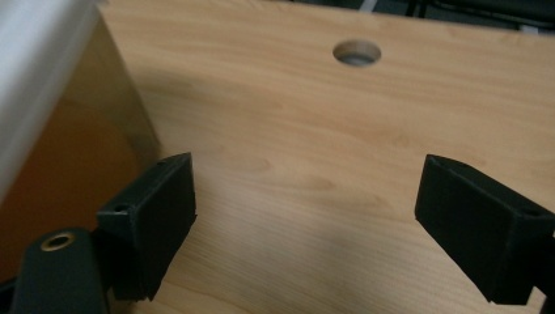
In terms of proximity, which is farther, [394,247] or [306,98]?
[306,98]

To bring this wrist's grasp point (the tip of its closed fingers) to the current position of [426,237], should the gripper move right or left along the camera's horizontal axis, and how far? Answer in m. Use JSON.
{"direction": "right", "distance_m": 0.084}

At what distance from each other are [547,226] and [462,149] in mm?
173

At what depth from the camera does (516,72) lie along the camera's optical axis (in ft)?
0.848

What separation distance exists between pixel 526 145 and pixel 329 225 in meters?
0.163

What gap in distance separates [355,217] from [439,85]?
0.157 metres

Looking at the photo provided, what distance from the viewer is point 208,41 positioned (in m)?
0.331

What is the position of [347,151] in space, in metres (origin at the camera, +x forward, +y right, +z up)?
(0.220, 0.054, 0.004)

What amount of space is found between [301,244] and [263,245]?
0.024 m

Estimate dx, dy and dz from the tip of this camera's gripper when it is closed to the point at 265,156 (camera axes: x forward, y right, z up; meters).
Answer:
(0.110, -0.018, 0.007)

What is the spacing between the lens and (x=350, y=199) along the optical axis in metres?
0.195

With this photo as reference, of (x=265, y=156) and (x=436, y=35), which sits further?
(x=436, y=35)

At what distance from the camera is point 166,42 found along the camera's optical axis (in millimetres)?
336

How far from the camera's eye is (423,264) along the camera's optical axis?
0.544 feet

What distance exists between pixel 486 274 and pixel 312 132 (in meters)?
0.172

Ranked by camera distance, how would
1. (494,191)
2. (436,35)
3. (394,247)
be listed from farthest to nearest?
1. (436,35)
2. (394,247)
3. (494,191)

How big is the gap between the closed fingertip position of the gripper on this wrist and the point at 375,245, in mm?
94

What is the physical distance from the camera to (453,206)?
0.080 m

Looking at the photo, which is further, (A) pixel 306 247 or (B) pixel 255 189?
(B) pixel 255 189

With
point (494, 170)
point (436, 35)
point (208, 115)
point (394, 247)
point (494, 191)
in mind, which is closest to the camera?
point (494, 191)

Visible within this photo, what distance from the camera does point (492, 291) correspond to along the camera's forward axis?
68 millimetres

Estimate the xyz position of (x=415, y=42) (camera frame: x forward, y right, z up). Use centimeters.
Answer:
(29.8, 14.6, 12.1)

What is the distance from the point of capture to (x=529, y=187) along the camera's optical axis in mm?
190

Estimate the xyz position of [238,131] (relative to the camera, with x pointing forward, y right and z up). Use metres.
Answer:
(0.241, -0.032, 0.021)

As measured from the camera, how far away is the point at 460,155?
8.26 inches

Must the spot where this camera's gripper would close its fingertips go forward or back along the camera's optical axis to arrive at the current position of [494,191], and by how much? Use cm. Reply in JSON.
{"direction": "back", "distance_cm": 4.2}

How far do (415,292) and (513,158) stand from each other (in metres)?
0.129
